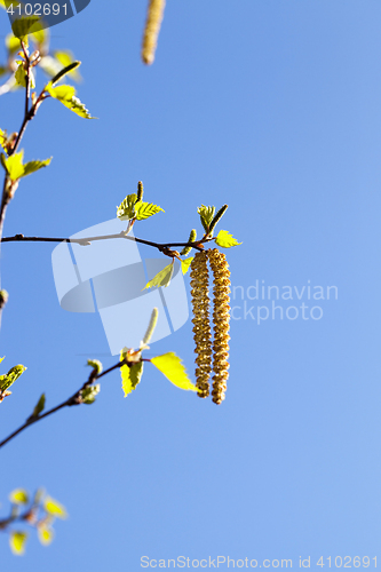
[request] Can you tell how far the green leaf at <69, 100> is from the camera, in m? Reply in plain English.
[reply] 0.25 m or so.
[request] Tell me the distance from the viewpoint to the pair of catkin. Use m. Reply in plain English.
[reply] Its depth is about 0.28 m.
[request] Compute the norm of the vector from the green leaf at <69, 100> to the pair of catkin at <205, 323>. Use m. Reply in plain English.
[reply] That's roughly 0.11 m.
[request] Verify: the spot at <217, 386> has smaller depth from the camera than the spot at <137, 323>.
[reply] yes
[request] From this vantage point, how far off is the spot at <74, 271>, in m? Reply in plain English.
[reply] Somewhere near 0.34 m.
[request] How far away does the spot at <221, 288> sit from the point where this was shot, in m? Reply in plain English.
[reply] Depth: 0.29 m.
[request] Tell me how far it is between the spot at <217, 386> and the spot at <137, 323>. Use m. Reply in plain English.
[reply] Roughly 0.09 m in a straight line.
